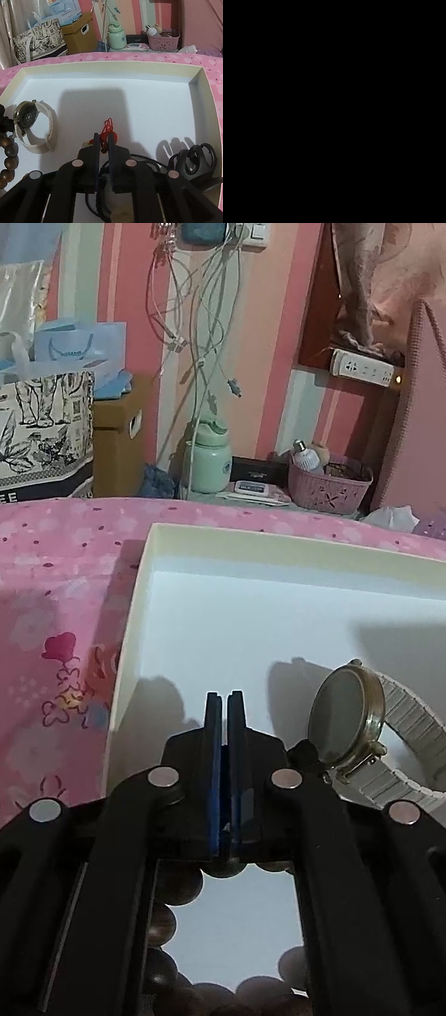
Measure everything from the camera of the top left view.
the spot at pixel 122,41 vs the black claw-shaped hair clip at 195,161 closest:
black claw-shaped hair clip at 195,161
the spot at pixel 27,97 vs the spot at pixel 110,48 closest:
spot at pixel 27,97
the spot at pixel 15,129 vs the spot at pixel 106,3 closest:
spot at pixel 15,129
the spot at pixel 96,38 vs the spot at pixel 204,108 closest:
spot at pixel 204,108
